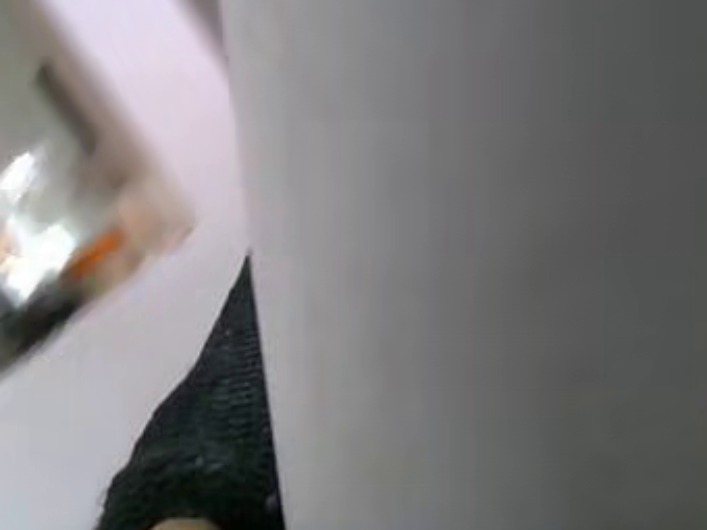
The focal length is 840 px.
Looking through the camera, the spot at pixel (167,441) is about 6.6 centimeters away.
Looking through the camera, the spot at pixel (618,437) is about 4.9 centimeters away.
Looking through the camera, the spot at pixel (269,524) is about 6.2 centimeters away.
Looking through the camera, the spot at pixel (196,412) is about 6.7 centimeters away.
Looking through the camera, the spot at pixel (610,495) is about 5.1 centimeters away.
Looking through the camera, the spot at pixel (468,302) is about 4.7 centimeters away.
